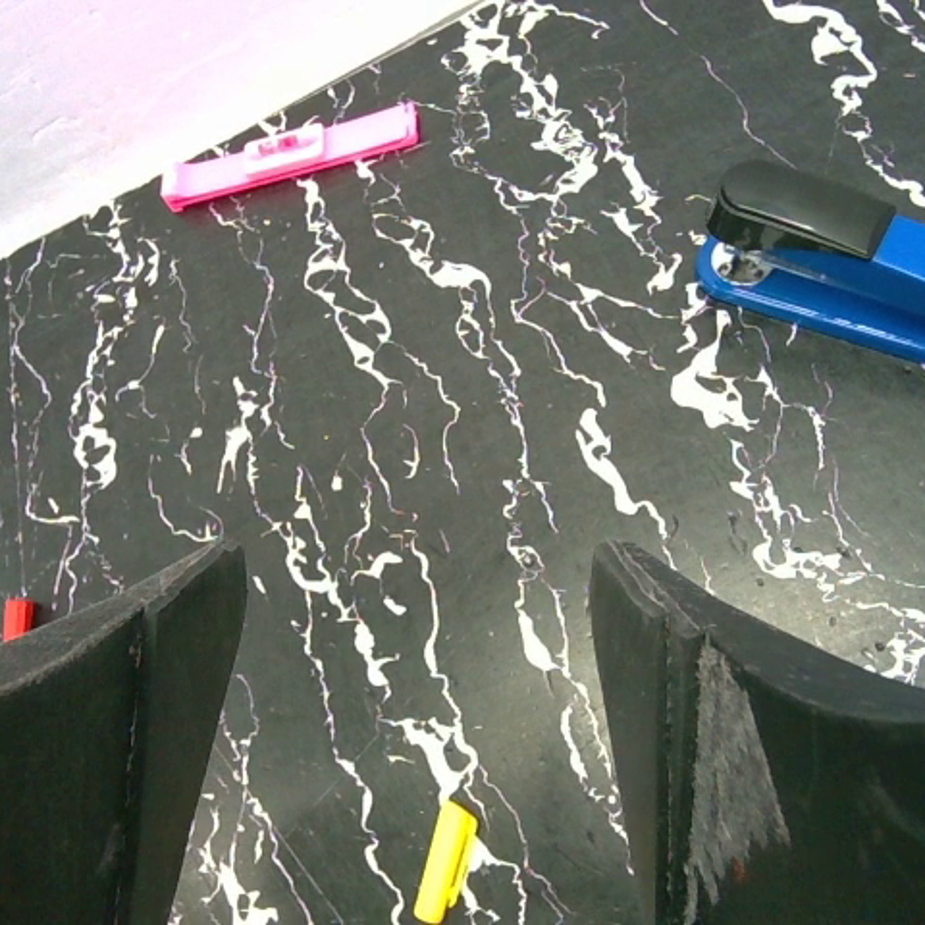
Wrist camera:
**Question:** Give me the side offset to the blue stapler, measured from the fingertips. Measure in inches.
**Answer:** Right by 6.8 inches

**Question:** Tell the distance of the fingers tips to the pink bar. Measure in inches.
**Answer:** About 14.0 inches

**Question:** Is the yellow pen cap at a distance of less than 10 inches from the tips of the gripper fingers? (Y/N)
**Answer:** Y

